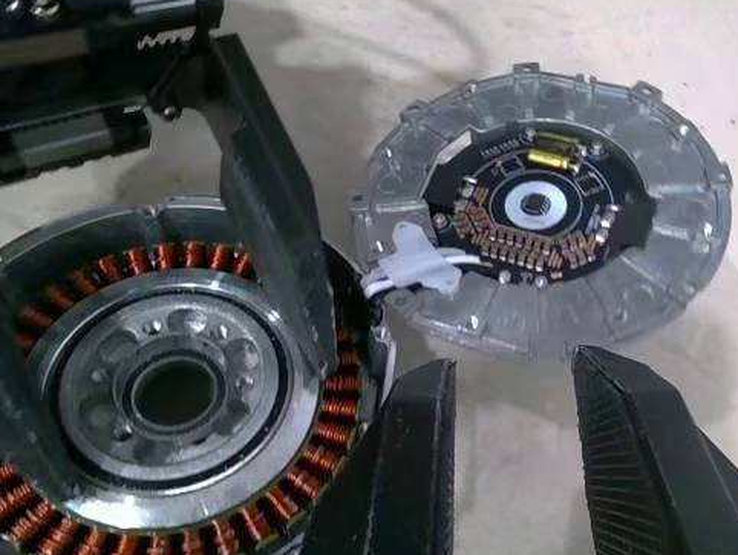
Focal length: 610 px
Query: A tool is carried from the lid straight over to the white connector. Does it head right or left in the picture?
Result: Left.
Query: After turning the printed photo 180 degrees, which side of the lid is the white connector on, left or right?
Result: Right.
